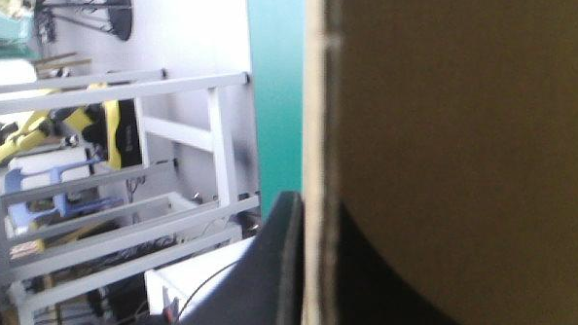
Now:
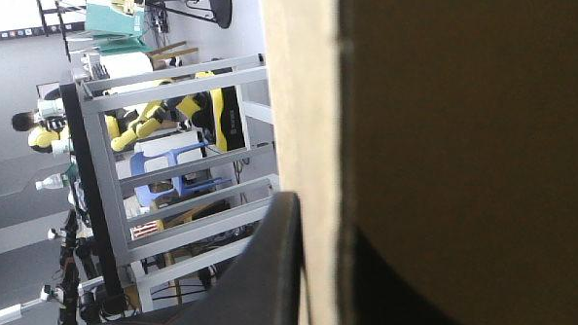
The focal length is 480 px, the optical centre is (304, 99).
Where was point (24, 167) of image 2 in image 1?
out of view
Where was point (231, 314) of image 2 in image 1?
on the gripper
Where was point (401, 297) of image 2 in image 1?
on the gripper
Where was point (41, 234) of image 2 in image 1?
out of view
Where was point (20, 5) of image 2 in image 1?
out of view
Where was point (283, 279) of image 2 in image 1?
on the gripper
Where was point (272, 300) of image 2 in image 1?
on the gripper
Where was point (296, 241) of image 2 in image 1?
on the gripper
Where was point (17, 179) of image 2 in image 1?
out of view
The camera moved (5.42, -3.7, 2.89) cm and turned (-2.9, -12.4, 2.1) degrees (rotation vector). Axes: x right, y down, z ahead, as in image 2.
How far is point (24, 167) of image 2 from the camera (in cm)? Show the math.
Same point in image 1: out of view, so can't triangulate
Estimated depth ~ 443.1 cm
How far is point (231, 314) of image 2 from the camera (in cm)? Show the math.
Same point in image 1: it moves with the camera, so can't triangulate
Estimated depth ~ 6.8 cm
